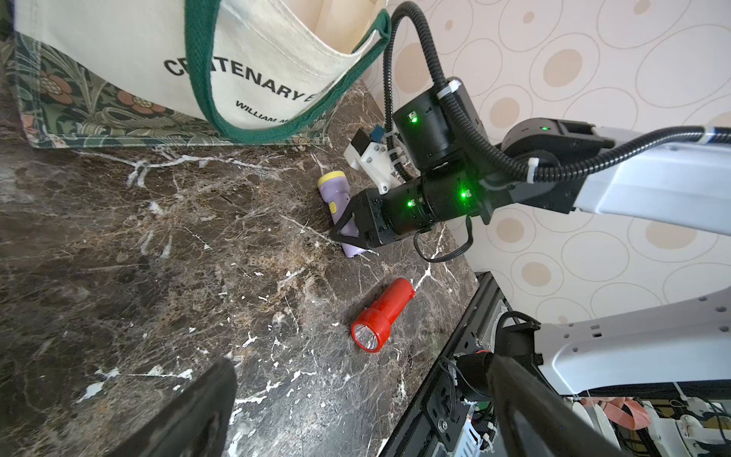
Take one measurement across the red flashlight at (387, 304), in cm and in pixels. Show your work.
Physical size ≈ 11.7 cm
Edges: (360, 346), (405, 279)
Size in the image = sqrt((405 - 360)^2 + (346 - 279)^2) = 81 px
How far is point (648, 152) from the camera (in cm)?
17.8
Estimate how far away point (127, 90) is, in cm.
20.4
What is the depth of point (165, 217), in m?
0.260
